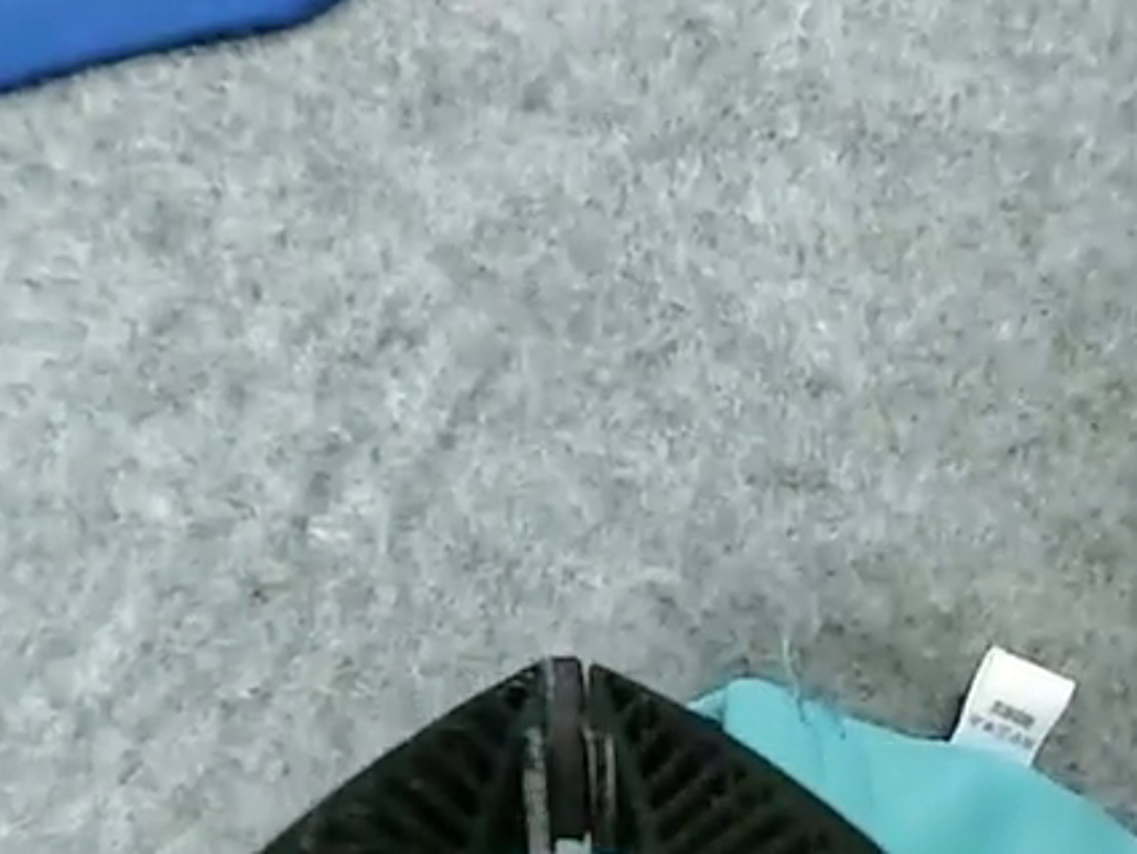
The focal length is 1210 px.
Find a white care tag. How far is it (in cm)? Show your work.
Position in the image: (1012, 708)
Edges: (966, 691), (1050, 728)
Size in pixels = √((1050 - 966)² + (728 - 691)²) = 92 px
Actual size ≈ 1.3 cm
Depth = focal length × actual size / size in pixels = 1210 × 1.3 / 92 = 17.1 cm
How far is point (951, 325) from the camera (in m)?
0.171
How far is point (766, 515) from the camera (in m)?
0.167
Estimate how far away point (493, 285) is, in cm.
16.2
